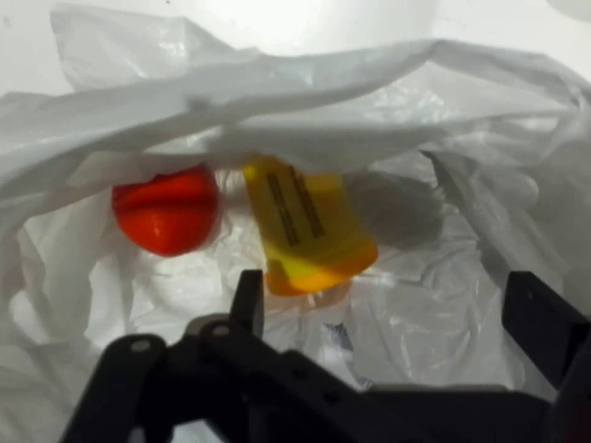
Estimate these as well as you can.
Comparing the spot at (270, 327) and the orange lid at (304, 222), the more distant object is the spot at (270, 327).
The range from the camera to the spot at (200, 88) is 11 cm.
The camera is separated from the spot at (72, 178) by 14 cm.
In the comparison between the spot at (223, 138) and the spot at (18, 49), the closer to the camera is the spot at (223, 138).
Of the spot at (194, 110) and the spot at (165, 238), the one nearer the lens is the spot at (194, 110).
